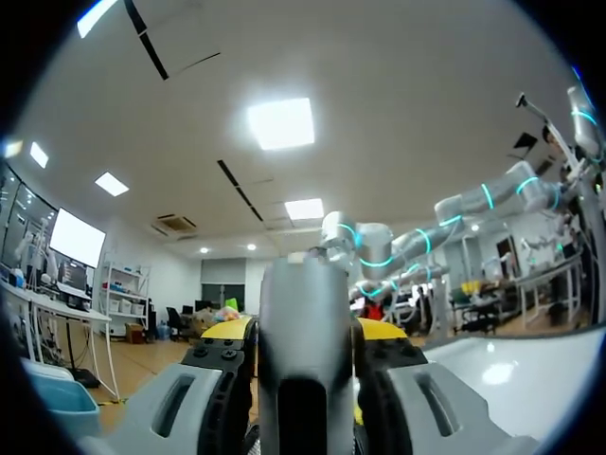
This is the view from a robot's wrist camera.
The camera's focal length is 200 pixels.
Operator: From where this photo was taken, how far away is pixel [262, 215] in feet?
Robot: 11.7
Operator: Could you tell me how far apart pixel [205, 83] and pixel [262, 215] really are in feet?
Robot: 8.4
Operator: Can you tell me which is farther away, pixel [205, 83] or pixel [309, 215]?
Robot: pixel [309, 215]
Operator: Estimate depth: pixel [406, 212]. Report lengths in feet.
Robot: 12.1
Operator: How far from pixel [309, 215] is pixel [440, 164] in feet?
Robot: 8.0
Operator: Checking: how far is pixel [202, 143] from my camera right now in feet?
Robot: 6.1
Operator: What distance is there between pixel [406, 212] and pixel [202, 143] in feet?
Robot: 12.2
